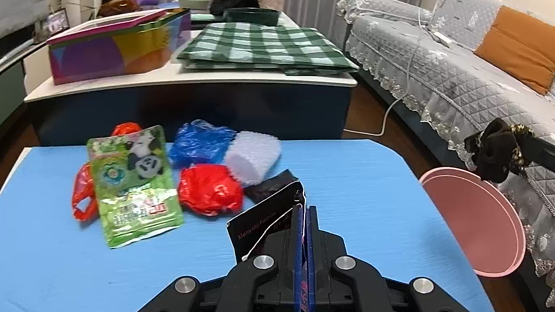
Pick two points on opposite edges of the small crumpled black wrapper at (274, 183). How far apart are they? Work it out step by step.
Physical size ≈ 5.9 cm
Opposite edges: (248, 197), (293, 174)
Size in pixels = √((293 - 248)² + (197 - 174)²) = 51 px
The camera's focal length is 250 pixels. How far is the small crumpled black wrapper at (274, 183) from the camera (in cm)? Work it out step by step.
Distance = focal length × physical size / size in pixels = 250 × 5.9 / 51 = 28.9 cm
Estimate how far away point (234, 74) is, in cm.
32.1
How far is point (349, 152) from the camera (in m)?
0.38
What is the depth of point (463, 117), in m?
0.70
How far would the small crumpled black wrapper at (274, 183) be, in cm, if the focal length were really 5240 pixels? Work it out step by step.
Distance = focal length × physical size / size in pixels = 5240 × 5.9 / 51 = 606.2 cm
